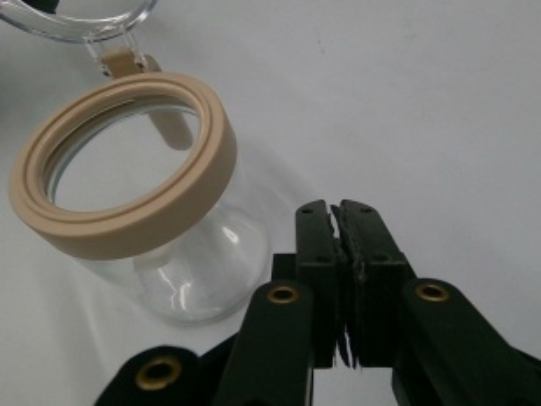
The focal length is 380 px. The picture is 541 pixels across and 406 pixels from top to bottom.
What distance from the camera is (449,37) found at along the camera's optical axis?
28.7 centimetres

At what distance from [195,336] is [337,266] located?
0.447 ft

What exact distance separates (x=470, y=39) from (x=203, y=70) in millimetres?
212

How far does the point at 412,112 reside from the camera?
0.249 metres

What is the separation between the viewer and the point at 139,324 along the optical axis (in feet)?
0.661

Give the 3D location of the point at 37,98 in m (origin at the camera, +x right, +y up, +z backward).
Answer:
(-0.196, 0.088, -0.336)

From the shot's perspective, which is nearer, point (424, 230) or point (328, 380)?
point (328, 380)

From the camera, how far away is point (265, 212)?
8.87 inches

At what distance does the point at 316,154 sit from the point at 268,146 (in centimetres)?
3.3

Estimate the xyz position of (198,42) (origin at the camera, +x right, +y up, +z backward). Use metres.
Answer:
(-0.063, 0.143, -0.344)

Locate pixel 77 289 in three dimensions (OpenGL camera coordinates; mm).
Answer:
(-107, -49, -221)

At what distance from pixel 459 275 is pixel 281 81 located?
19.1 centimetres

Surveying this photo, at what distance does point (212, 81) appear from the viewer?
308 mm

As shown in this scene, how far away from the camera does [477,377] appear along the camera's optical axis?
0.046m

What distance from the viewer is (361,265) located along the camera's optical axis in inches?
2.95

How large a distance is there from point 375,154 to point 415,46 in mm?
117

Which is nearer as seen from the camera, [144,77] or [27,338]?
[144,77]

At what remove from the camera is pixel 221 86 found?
0.302 m

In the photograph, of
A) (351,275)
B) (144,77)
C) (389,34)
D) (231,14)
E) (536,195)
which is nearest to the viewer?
(351,275)

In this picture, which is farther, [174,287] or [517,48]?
[517,48]

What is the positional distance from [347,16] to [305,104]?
0.115 m

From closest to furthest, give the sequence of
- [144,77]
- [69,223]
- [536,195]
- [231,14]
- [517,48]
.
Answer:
1. [69,223]
2. [144,77]
3. [536,195]
4. [517,48]
5. [231,14]

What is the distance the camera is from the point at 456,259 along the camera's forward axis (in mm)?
186
